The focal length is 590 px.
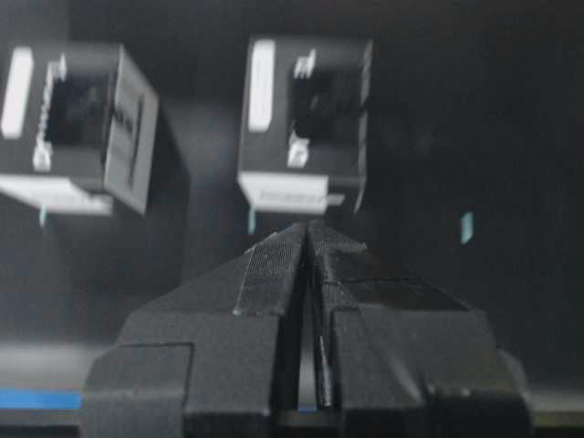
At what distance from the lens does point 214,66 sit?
0.294m

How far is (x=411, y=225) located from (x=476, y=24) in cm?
10.8

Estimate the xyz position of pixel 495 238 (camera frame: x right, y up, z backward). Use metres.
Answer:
(0.094, -0.005, -0.269)

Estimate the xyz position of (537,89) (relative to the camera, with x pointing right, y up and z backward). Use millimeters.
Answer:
(118, 66, -282)

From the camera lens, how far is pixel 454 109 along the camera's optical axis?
0.282 meters

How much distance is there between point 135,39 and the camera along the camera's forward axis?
0.985ft

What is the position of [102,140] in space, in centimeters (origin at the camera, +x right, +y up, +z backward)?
(-7.2, 3.4, -23.0)

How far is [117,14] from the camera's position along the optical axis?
0.304 metres

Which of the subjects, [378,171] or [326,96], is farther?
[378,171]

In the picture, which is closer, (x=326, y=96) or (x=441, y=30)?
(x=326, y=96)

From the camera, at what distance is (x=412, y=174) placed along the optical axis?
0.276m

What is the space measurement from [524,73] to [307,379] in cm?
17.7

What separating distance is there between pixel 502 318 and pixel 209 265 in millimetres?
133

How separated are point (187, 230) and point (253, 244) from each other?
0.105 ft

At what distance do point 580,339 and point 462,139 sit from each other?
0.340ft

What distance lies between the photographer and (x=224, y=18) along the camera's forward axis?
0.301 m

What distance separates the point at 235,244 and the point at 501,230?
0.398 feet

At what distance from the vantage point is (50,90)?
0.769ft

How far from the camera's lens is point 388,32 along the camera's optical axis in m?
0.294

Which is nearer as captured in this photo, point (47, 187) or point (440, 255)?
point (47, 187)

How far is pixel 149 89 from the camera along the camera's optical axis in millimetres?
276
